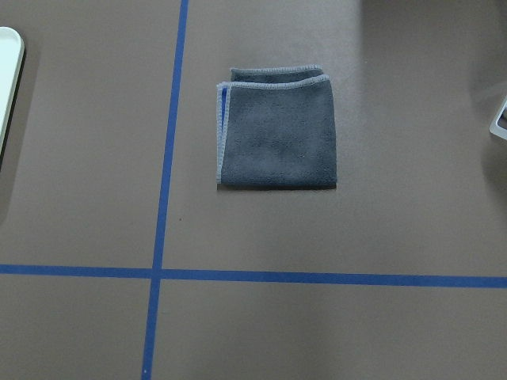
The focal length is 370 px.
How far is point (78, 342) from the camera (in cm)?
37.2
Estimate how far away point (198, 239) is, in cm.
38.3
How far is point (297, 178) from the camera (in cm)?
37.6
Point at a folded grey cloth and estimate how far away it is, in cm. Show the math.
Pixel: (277, 131)
Endpoints: (276, 68), (276, 188)
Span in pixels = 188 - 68 = 120 px
Physical span ~ 13.7 cm
Depth = focal length * physical span / span in pixels = 370 * 13.7 / 120 = 42.2 cm
